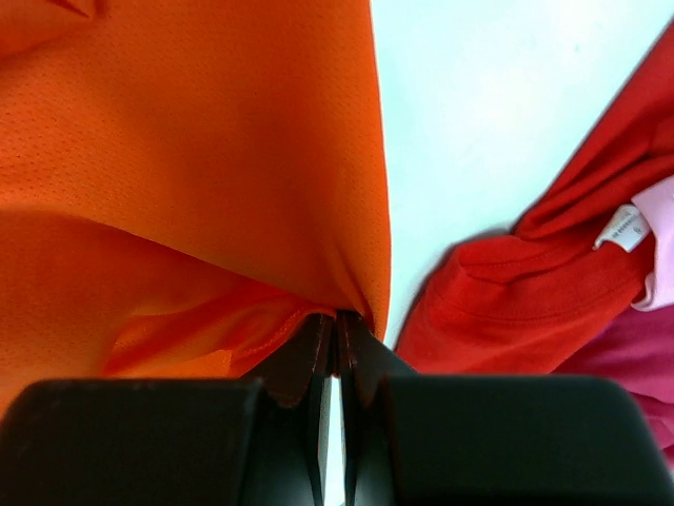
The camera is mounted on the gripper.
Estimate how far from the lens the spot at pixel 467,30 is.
143mm

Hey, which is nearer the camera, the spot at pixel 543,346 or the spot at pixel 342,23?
The spot at pixel 342,23

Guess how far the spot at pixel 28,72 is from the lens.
88mm

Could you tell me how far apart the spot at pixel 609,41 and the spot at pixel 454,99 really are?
86mm

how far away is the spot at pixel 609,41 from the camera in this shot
183mm

